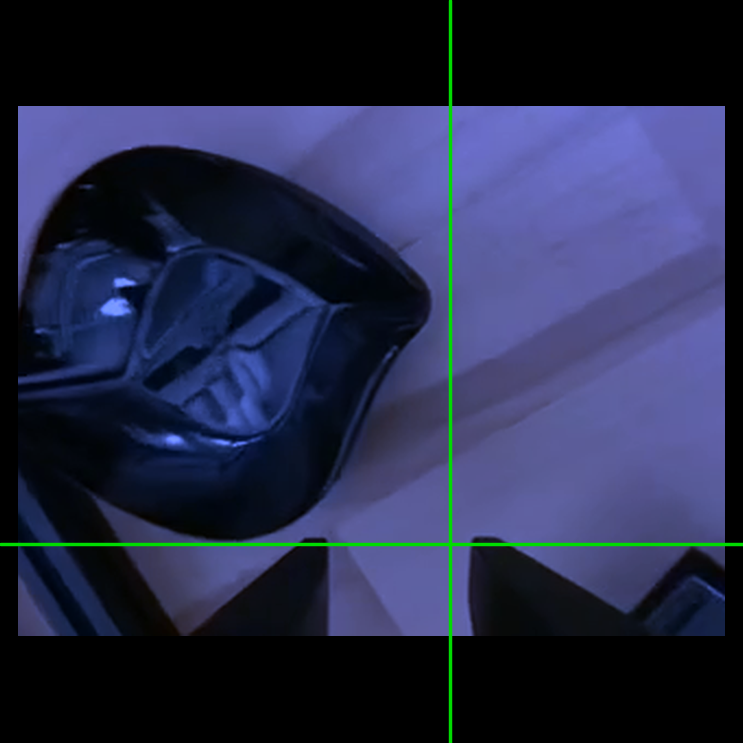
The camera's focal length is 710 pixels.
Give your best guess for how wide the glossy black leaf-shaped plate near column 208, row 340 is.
8.4 cm

